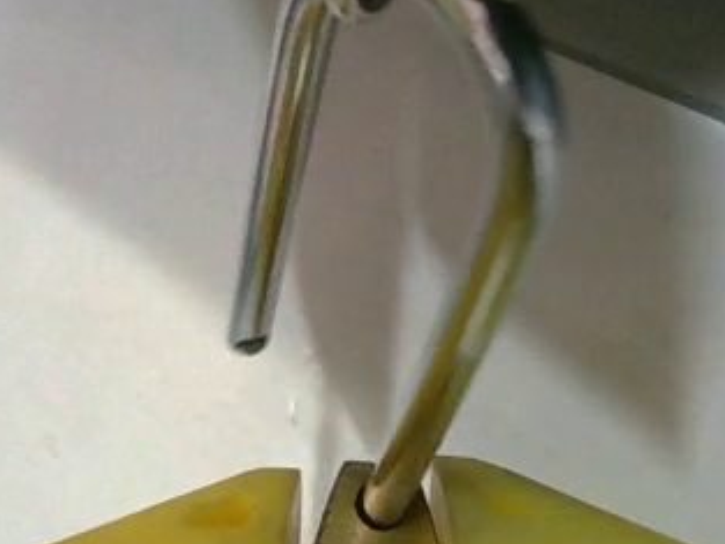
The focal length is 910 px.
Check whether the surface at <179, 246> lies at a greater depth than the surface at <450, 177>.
yep
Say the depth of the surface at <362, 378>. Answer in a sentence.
It's roughly 4.6 inches from the lens.
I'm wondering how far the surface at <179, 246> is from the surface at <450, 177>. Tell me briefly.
approx 1.7 inches
